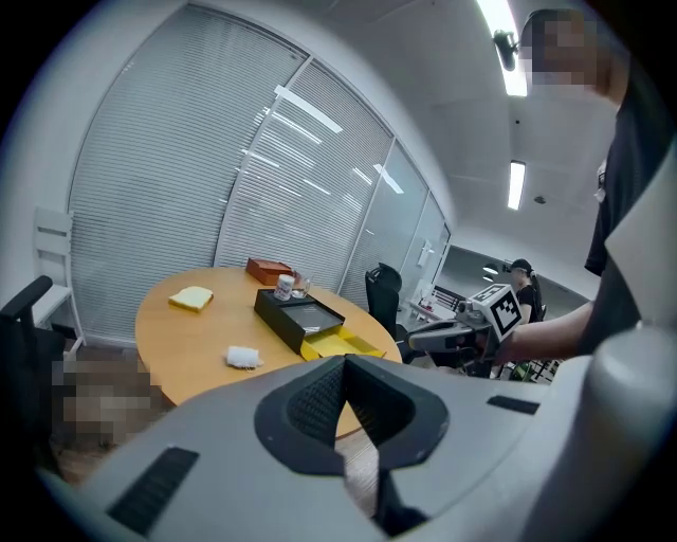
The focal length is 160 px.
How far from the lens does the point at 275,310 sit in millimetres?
455

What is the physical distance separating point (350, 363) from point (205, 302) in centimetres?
53.1

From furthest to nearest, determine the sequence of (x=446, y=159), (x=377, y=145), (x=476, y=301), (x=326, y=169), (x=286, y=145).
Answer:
(x=446, y=159), (x=377, y=145), (x=326, y=169), (x=286, y=145), (x=476, y=301)

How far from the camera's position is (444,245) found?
3.293 metres

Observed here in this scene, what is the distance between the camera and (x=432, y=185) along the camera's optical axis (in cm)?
208.6

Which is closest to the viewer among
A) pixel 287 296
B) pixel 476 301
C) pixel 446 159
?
pixel 476 301

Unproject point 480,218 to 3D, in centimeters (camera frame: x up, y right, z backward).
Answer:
(122.2, 317.6, -285.4)

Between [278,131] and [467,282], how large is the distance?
4598 mm

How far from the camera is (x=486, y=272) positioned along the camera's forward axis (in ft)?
10.546

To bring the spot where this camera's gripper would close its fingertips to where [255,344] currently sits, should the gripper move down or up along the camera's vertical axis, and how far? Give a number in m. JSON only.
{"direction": "down", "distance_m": 0.139}

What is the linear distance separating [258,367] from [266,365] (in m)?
0.019

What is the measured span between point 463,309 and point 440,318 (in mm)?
1502

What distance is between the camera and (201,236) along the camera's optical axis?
2.508 feet

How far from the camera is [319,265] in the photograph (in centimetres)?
137.6

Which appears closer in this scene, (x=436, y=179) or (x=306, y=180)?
(x=306, y=180)

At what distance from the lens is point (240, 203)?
33.44 inches

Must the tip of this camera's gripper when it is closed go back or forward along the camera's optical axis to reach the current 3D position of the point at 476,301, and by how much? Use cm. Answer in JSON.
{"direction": "forward", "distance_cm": 11.4}

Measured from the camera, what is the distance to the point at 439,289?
3.653m

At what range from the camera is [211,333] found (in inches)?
12.84

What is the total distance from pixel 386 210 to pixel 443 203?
170.6cm

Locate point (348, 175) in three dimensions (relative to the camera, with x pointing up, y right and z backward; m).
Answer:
(0.832, 0.060, -1.243)

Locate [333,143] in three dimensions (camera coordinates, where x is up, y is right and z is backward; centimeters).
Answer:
(101.7, -6.2, -105.7)

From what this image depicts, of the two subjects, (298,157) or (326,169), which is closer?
(298,157)

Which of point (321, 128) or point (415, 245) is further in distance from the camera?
point (415, 245)

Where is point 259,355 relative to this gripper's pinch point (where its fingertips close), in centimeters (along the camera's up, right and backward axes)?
(-15.1, -20.9, -23.1)

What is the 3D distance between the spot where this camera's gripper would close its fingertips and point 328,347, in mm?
409

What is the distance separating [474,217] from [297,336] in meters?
4.328
